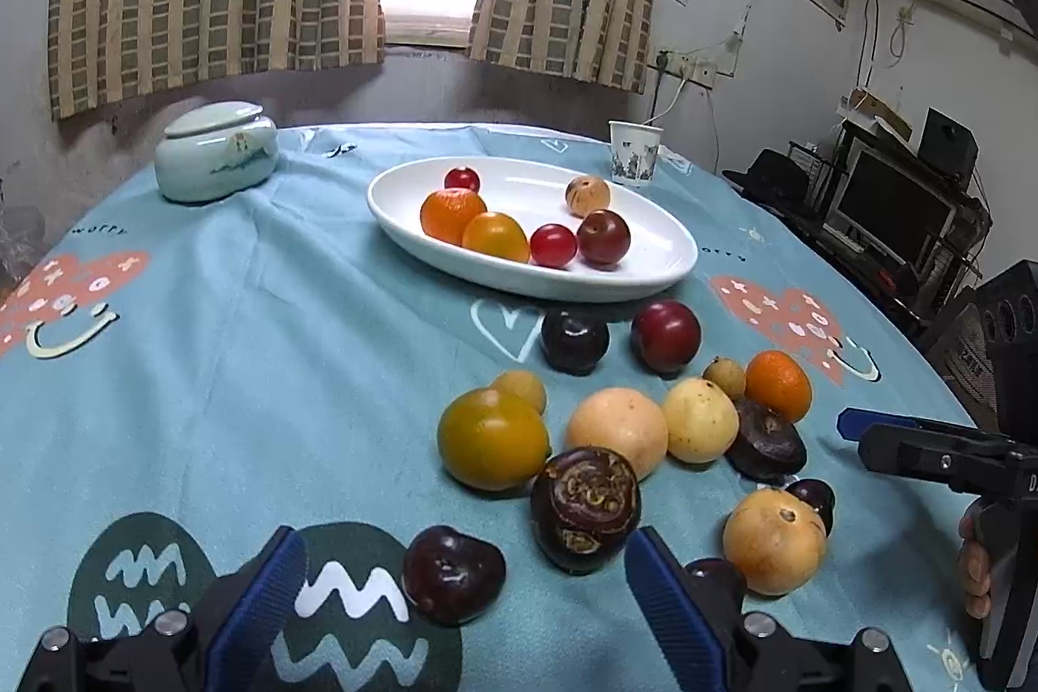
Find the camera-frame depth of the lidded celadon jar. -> 331 mm
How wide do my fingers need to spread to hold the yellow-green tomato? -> 39 mm
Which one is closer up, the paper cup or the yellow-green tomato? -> the yellow-green tomato
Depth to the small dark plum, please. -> 128 mm
